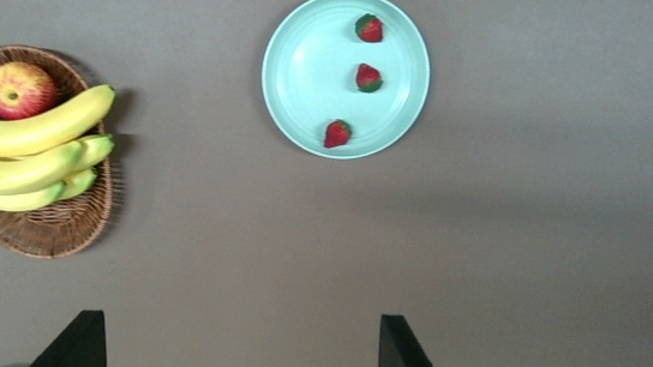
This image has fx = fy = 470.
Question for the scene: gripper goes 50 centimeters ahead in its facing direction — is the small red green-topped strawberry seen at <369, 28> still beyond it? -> no
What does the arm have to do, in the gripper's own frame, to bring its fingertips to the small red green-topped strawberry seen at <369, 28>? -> right 12.1 centimeters, up 18.8 centimeters, forward 38.9 centimeters
